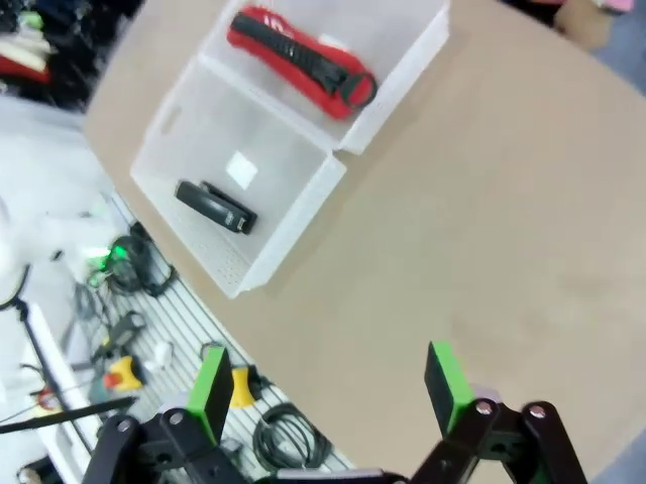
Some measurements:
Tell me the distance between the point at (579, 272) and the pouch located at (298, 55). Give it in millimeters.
My estimate is 384 millimeters.
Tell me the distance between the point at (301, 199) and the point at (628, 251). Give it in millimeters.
My estimate is 371 millimeters.
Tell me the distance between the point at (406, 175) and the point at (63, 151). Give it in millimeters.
My estimate is 1913 millimeters.
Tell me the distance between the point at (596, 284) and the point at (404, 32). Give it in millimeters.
My estimate is 381 millimeters.
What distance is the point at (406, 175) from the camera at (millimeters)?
414 millimeters from the camera.
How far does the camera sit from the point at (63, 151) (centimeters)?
The point at (63, 151) sits about 155.1 centimeters away.
